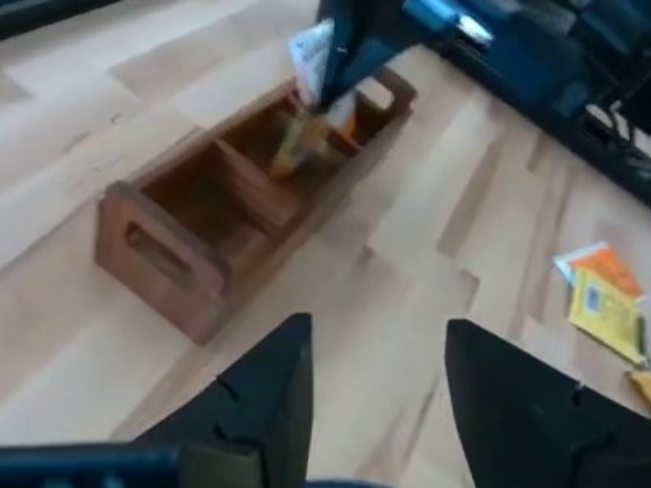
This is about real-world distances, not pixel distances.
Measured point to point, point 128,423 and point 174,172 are 0.130 m apart.
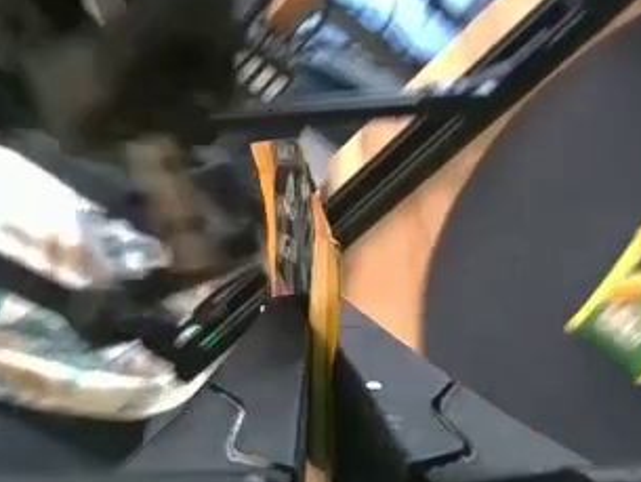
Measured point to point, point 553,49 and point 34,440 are 2.585 m apart.
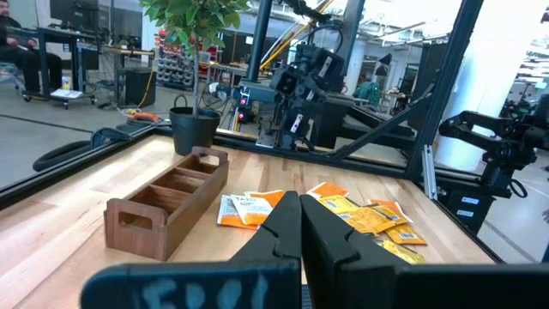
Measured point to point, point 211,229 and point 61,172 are 0.230 m apart.
